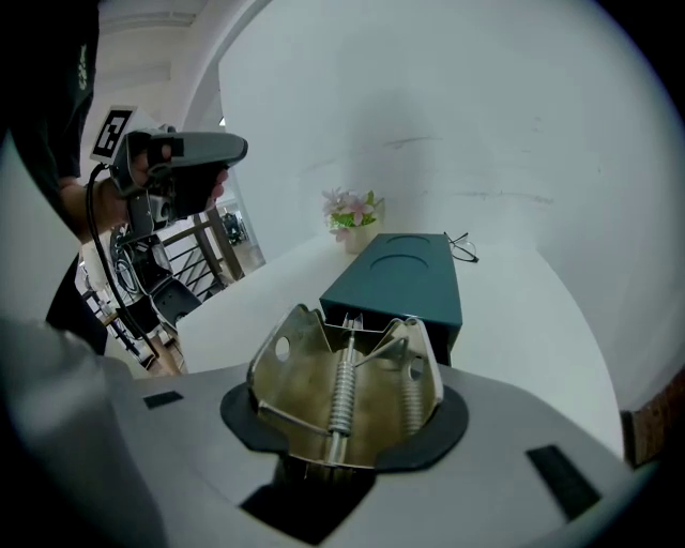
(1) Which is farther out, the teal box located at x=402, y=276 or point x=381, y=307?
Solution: The teal box located at x=402, y=276 is further away.
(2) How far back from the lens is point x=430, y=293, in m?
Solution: 0.168m, roughly.
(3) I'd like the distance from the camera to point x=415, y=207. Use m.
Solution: 0.449m from the camera.
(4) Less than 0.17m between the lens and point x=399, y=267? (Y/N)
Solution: N
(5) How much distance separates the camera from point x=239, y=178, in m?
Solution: About 0.841m.
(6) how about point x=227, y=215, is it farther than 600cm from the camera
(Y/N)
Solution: N
